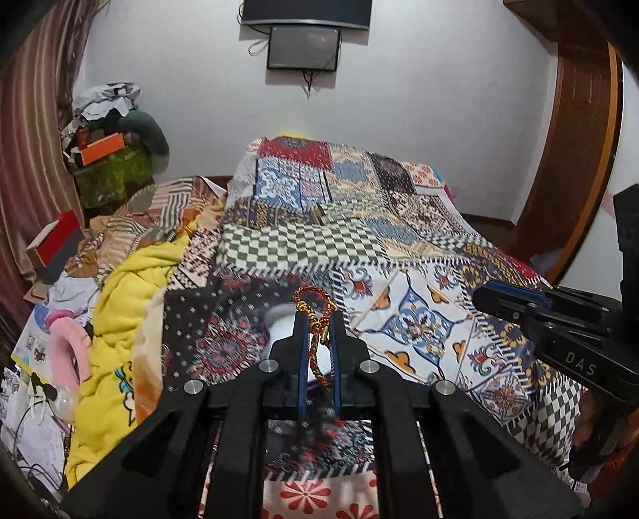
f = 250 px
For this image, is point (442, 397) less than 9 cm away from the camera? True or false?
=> True.
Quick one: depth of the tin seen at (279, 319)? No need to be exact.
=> Roughly 25 cm.
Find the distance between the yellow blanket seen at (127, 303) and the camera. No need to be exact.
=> Roughly 31 cm.
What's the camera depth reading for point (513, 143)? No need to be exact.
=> Roughly 141 cm.
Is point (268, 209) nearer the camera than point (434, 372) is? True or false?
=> False.
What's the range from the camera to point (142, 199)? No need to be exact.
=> Roughly 85 cm.
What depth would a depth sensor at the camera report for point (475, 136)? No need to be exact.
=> Roughly 140 cm.
